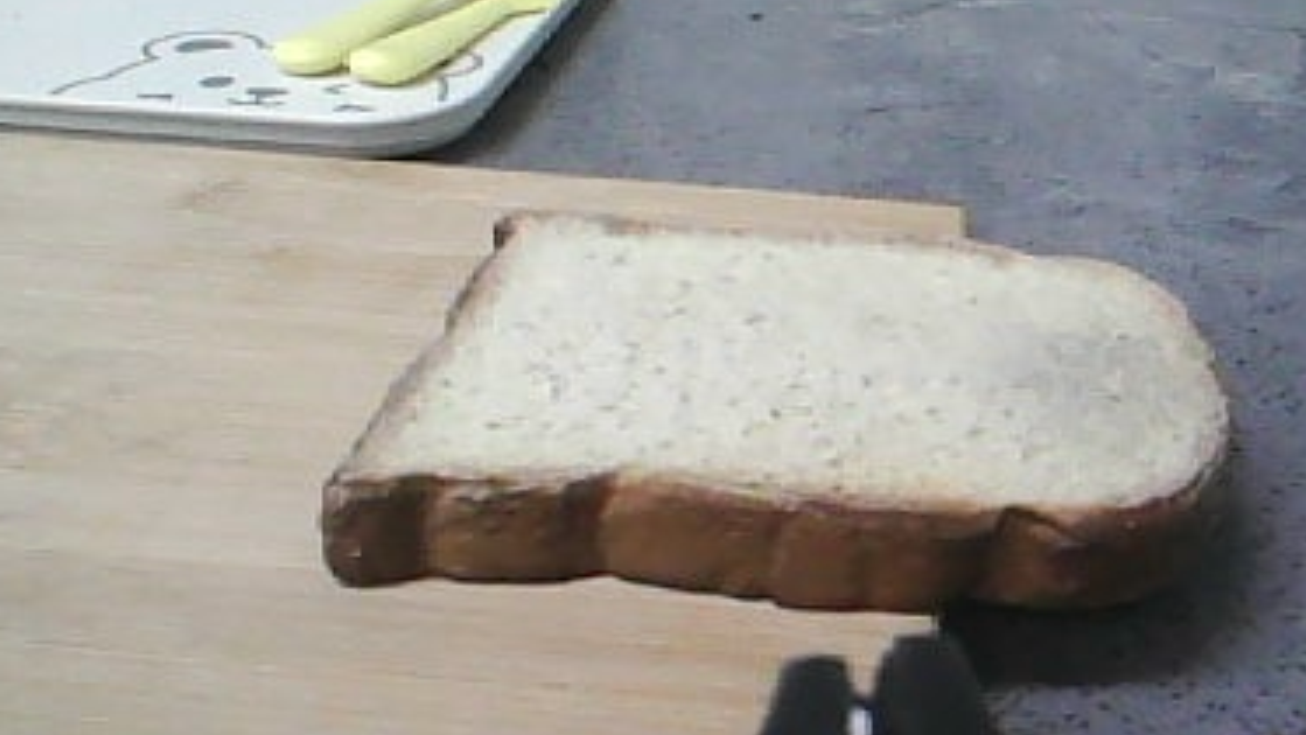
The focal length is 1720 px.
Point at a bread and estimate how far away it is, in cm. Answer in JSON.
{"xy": [751, 414], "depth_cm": 27.6}
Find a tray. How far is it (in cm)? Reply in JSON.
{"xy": [120, 12], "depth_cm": 57.4}
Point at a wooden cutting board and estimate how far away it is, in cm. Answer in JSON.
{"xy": [75, 715], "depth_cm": 22.8}
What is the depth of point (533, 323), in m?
0.303
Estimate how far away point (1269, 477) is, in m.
0.333
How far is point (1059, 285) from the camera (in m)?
0.329
